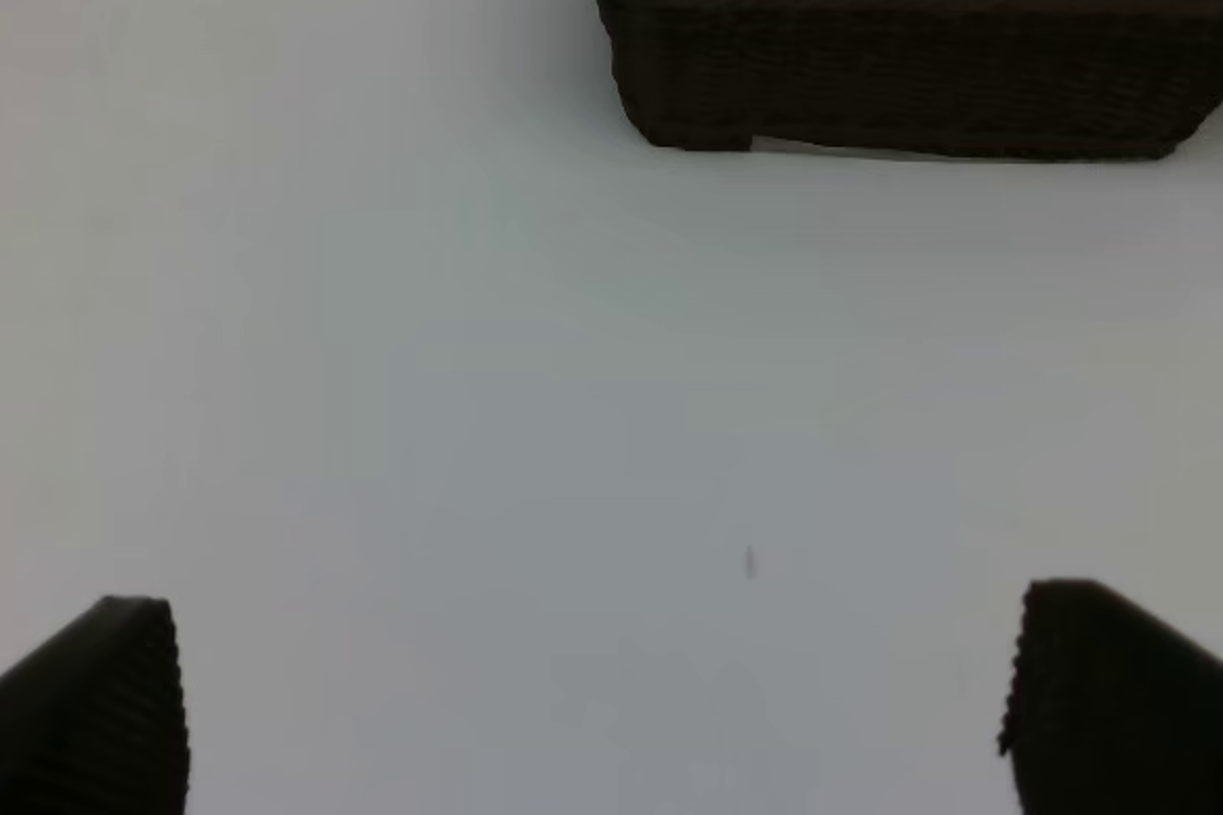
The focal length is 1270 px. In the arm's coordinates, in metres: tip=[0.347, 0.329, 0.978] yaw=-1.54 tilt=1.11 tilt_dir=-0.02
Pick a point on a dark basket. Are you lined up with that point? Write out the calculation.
Dark basket: pixel (1085, 59)
Going straight down, the gripper lands: below the picture
Gap right in the picture ≈ 0.215 m
Gap up in the picture ≈ 0.326 m
Picture right, in the arm's axes = (cos(yaw), sin(yaw)) = (cos(-1.54), sin(-1.54)) = (0.031, -1.000)
Picture up, in the arm's axes = (-sin(yaw), cos(yaw)) = (1.000, 0.031)
Move = gap right × picture right + gap up × picture up = 0.215 × (0.031, -1.000) + 0.326 × (1.000, 0.031) = (0.333, -0.205) m
New position = tip + move = (0.347, 0.329) + (0.333, -0.205) = (0.680, 0.124) m
Length of the move = √(0.333² + (-0.205)²) = 0.391 m
Lined up (within 0.02 m)? 0.391 ≥ 0.02, so no
